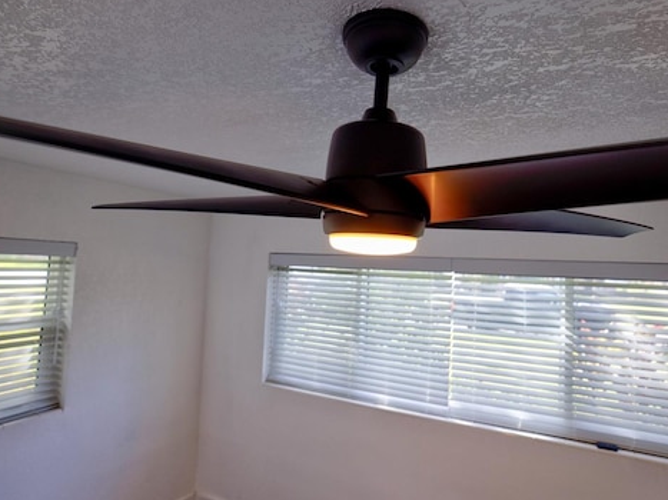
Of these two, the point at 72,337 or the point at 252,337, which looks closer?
the point at 72,337

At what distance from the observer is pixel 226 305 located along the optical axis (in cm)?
295

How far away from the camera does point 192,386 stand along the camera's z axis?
2.98 metres

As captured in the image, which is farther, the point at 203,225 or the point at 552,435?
the point at 203,225

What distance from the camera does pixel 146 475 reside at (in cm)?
270

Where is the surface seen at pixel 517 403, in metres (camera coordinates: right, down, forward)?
(0.92, 0.77, 2.05)

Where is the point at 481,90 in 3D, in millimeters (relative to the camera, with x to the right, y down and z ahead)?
(356, -384, 968)

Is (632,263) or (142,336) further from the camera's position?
(142,336)

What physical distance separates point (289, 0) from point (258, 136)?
29.8 inches

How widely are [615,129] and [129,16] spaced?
1273 mm

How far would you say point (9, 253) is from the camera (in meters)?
2.05

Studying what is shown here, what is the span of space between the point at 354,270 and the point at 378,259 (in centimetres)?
20

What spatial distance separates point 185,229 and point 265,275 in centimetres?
62

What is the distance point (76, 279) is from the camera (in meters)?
2.31

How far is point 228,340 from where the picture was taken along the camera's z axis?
293 cm

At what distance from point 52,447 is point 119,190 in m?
1.36

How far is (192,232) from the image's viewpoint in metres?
2.91

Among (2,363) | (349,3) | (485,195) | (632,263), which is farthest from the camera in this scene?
(2,363)

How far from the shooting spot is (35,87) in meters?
1.14

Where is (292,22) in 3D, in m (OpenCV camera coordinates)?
(-0.07, -0.41, 0.74)

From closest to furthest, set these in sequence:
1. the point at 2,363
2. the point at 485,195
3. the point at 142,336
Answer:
the point at 485,195 < the point at 2,363 < the point at 142,336

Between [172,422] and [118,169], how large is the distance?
66.8 inches

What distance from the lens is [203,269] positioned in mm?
3014
